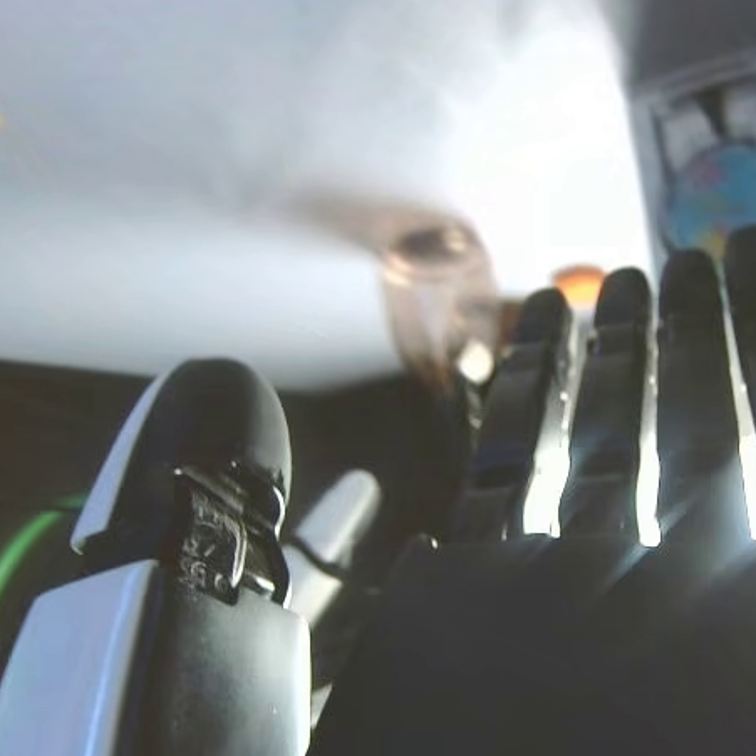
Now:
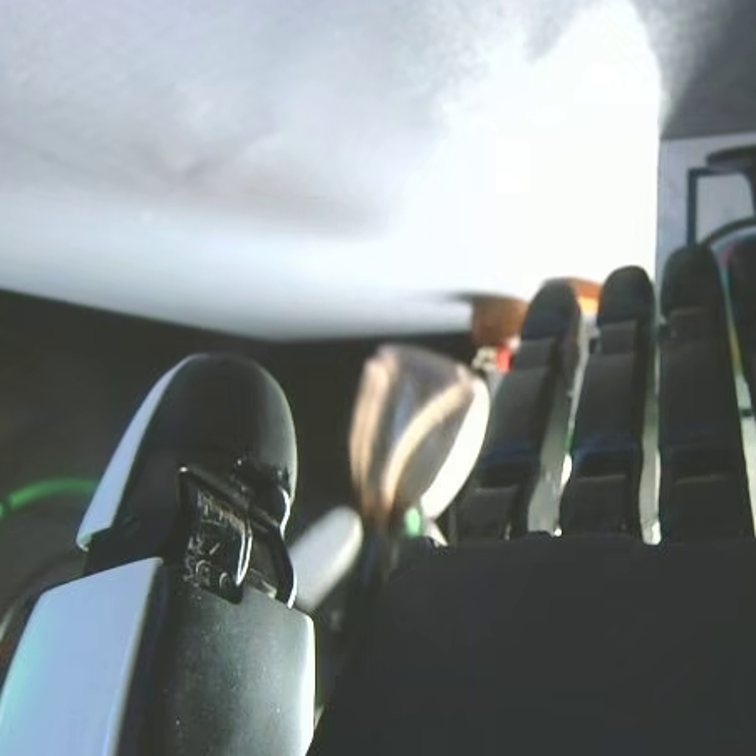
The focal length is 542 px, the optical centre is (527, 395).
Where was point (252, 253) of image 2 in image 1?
[294, 289]
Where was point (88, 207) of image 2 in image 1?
[154, 261]
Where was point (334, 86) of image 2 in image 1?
[355, 97]
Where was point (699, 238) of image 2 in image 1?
[673, 170]
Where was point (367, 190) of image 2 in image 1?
[389, 199]
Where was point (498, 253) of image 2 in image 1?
[509, 249]
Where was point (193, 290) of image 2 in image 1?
[243, 344]
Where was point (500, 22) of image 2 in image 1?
[479, 12]
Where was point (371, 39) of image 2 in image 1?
[381, 47]
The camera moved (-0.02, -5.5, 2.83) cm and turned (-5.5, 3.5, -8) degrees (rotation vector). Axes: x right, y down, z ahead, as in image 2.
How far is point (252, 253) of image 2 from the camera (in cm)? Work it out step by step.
In image 1: (294, 289)
Lens distortion: small
Corrected for the turn = (294, 289) rotated by (5.5, -3.5, 8) degrees = (269, 194)
Parallax in y = 194 - 253 = -59 px
Pixels from centre = 194 - 395 = -201 px
Depth = (focal length × move down - pixels from centre × move ahead) / parallax = (542 × (-5.5) - (-201) × 2.83) / (-59) = (-2981 - (-568.83)) / (-59) = -2412.17 / (-59) = 40.9 cm
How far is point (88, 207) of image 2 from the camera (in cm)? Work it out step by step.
In image 1: (154, 261)
Lens distortion: small
Corrected for the turn = (154, 261) rotated by (5.5, -3.5, 8) degrees = (117, 139)
Parallax in y = 139 - 207 = -68 px
Pixels from centre = 139 - 395 = -256 px
Depth = (focal length × move down - pixels from centre × move ahead) / parallax = (542 × (-5.5) - (-256) × 2.83) / (-68) = (-2981 - (-724.48)) / (-68) = -2256.52 / (-68) = 33.2 cm
